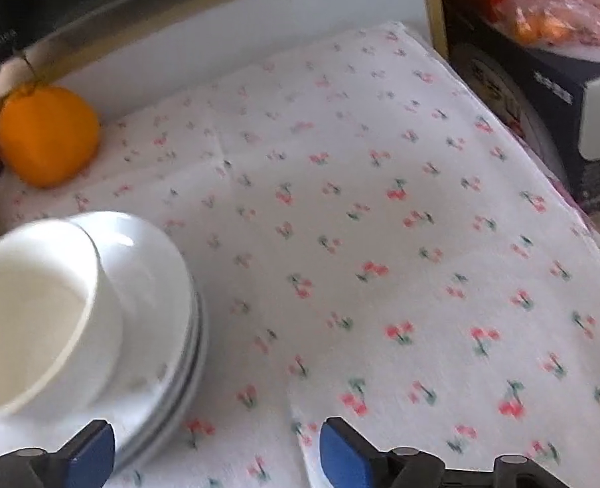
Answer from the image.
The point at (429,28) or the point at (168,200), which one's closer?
The point at (168,200)

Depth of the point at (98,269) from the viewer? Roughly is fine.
20 cm

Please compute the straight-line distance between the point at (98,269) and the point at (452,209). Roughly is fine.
20 cm

